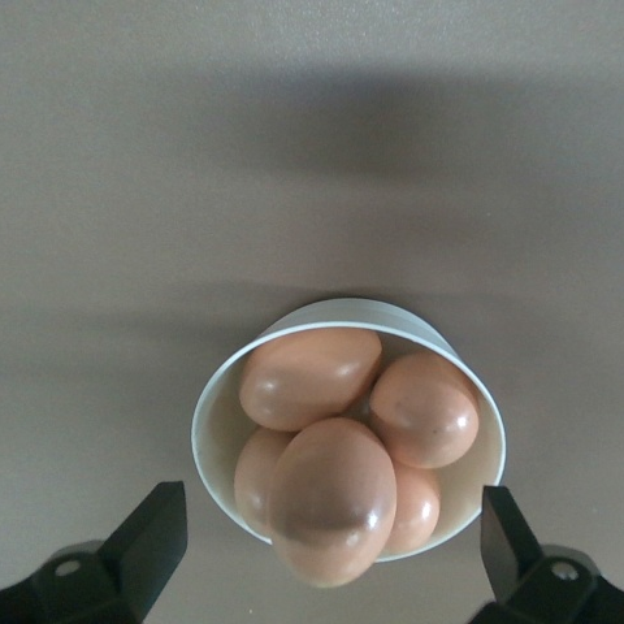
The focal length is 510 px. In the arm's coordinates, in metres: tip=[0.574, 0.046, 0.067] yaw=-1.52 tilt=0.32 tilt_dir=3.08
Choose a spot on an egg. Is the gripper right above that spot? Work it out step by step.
Egg: at (333, 486)
Where the gripper would land: (339, 497)
Offset right in the picture ≈ -0.002 m
Offset up in the picture ≈ 0.005 m
Picture right, in the arm's axes = (cos(yaw), sin(yaw)) = (cos(-1.52), sin(-1.52)) = (0.051, -0.999)
Picture up, in the arm's axes = (-sin(yaw), cos(yaw)) = (0.999, 0.051)
Move = offset right · picture right + offset up · picture up = -0.002 · (0.051, -0.999) + 0.005 · (0.999, 0.051) = (0.005, 0.002) m
New position = tip + move = (0.574, 0.046) + (0.005, 0.002) = (0.579, 0.048) m
Distance to move = √(0.005² + 0.002²) = 0.005 m
Lined up (within 0.02 m)? 0.005 < 0.02, so yes
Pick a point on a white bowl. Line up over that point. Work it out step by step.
White bowl: at (222, 428)
Where the gripper would land: (339, 497)
Offset right in the picture ≈ -0.050 m
Offset up in the picture ≈ -0.002 m
Picture right, in the arm's axes = (cos(yaw), sin(yaw)) = (cos(-1.52), sin(-1.52)) = (0.051, -0.999)
Picture up, in the arm's axes = (-sin(yaw), cos(yaw)) = (0.999, 0.051)
Move = offset right · picture right + offset up · picture up = -0.050 · (0.051, -0.999) + (-0.002) · (0.999, 0.051) = (-0.005, 0.050) m
New position = tip + move = (0.574, 0.046) + (-0.005, 0.050) = (0.569, 0.096) m
Distance to move = √((-0.005)² + 0.050²) = 0.050 m
Already lined up (within 0.02 m)? 0.050 ≥ 0.02, so no
